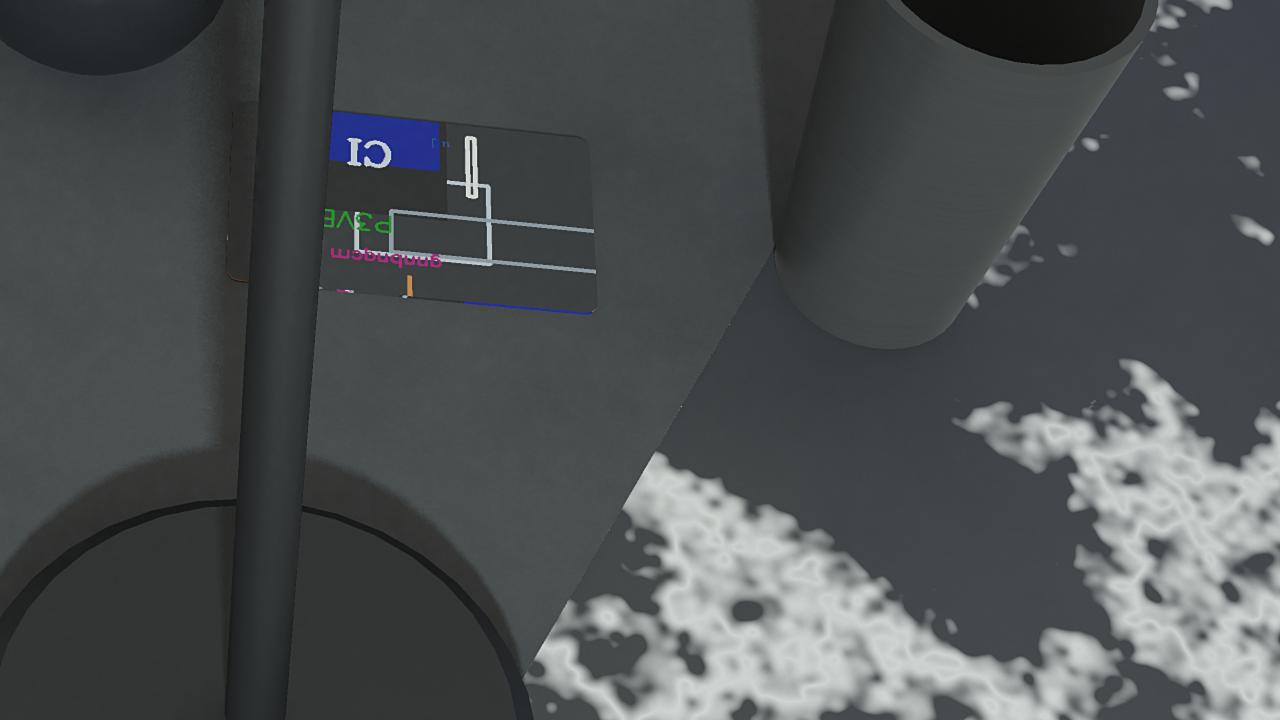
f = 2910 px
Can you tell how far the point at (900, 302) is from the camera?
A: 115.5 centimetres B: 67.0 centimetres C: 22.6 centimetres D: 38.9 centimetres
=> B
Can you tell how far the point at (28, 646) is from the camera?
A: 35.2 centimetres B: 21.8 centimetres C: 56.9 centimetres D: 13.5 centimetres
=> C
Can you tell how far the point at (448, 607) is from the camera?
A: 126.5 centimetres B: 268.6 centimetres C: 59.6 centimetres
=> C
